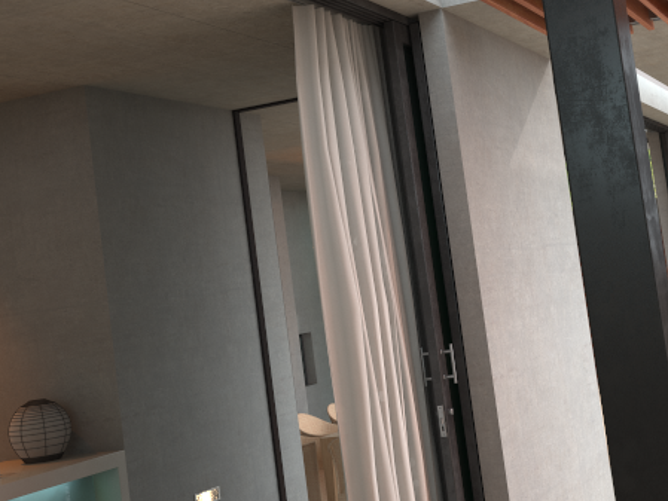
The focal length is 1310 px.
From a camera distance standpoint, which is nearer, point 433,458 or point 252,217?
point 433,458

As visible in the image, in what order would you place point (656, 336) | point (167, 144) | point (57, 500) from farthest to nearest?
1. point (167, 144)
2. point (57, 500)
3. point (656, 336)

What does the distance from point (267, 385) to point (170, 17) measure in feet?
11.7

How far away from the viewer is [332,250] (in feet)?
19.7

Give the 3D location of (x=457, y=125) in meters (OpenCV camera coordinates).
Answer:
(0.62, -0.63, 6.55)

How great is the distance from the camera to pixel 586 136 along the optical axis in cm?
225

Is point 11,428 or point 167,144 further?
point 167,144

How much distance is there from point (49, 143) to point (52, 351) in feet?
3.88

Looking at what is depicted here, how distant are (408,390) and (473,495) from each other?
65cm

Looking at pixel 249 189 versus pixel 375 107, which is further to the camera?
pixel 249 189

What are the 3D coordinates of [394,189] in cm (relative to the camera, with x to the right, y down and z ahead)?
(31, -31, 662)

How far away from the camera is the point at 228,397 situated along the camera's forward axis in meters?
8.49

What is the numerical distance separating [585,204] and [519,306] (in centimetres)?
491

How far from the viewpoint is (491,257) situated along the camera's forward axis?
6767mm

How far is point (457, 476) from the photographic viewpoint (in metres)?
6.45

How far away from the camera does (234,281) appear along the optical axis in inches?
345

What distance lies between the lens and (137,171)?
7841 mm

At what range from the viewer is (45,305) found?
7.56 metres

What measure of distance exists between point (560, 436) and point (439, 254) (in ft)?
4.88

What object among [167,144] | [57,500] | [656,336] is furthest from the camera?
[167,144]

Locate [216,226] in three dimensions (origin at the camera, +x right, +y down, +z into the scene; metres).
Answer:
(-0.77, -0.16, 8.64)

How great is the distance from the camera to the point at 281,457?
906 centimetres

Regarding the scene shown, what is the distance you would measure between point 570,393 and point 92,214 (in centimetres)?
298
